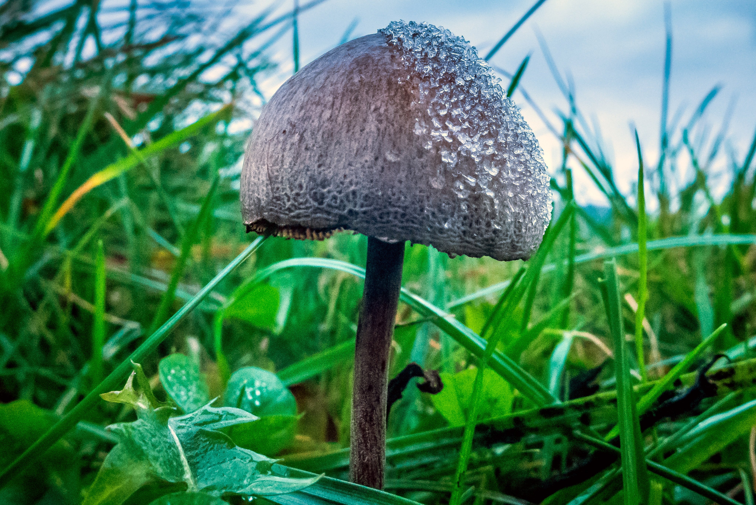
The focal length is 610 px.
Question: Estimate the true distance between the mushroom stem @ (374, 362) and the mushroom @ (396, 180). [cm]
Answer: 2.0 cm

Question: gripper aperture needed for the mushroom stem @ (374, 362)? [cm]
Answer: 0.3 cm

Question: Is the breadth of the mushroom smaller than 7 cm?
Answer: yes

